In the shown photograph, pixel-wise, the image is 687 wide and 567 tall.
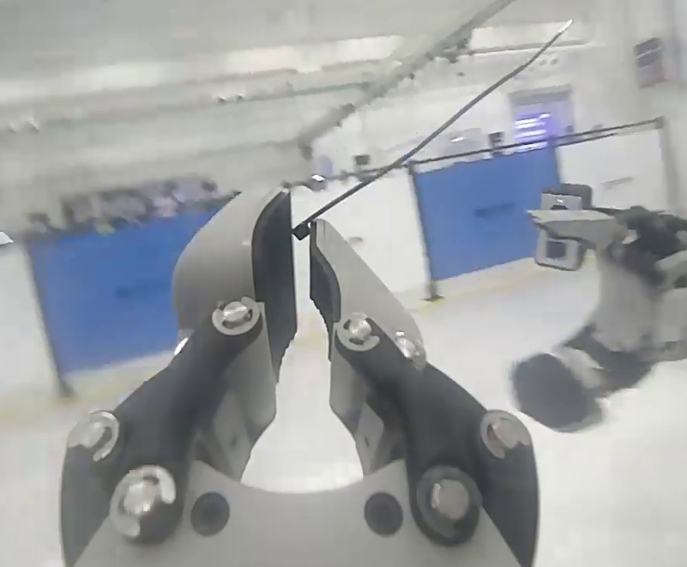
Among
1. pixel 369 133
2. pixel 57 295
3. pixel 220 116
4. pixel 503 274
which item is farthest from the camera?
pixel 369 133

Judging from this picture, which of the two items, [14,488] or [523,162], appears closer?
[14,488]

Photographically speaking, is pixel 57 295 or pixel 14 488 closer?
pixel 14 488

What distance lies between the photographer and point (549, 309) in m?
3.133

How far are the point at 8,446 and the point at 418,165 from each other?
355.3 centimetres

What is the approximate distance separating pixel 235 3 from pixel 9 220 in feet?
11.671

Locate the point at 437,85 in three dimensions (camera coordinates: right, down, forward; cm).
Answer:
(143.2, -296.3, 598.1)

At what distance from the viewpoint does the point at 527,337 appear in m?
2.763

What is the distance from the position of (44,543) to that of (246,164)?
14.902 feet

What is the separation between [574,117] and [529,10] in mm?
1673

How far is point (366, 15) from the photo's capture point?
16.793 feet

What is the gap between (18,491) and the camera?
1921mm

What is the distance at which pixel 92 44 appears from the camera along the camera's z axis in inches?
154.60

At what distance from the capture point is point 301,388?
2553 mm

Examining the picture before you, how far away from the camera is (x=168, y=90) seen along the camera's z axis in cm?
454.1

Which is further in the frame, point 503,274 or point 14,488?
point 503,274

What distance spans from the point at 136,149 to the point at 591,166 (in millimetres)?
4937

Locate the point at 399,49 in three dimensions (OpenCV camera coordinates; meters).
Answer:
(0.834, -3.402, 5.694)

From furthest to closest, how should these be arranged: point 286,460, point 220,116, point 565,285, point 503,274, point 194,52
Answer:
point 220,116 > point 194,52 > point 503,274 > point 565,285 > point 286,460

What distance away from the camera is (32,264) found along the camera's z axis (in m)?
2.753

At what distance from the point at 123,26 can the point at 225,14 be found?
3.860 feet

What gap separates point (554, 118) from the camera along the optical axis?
5124 millimetres

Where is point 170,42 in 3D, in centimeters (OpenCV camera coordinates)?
(-203.4, -282.9, 434.8)
